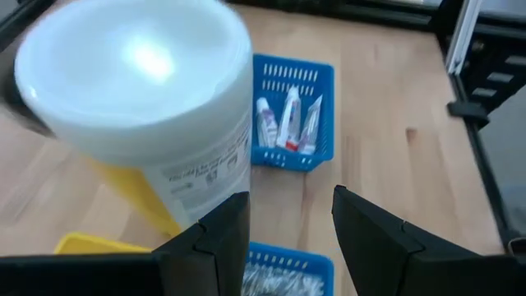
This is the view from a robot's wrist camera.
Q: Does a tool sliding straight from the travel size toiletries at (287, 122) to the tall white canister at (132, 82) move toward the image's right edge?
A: no
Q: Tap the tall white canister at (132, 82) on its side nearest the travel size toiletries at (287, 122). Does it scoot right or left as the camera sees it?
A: left
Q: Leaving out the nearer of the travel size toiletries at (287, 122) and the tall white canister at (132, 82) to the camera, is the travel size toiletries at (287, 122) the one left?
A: yes
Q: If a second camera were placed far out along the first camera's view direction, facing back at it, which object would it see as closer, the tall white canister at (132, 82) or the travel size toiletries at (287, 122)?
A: the travel size toiletries
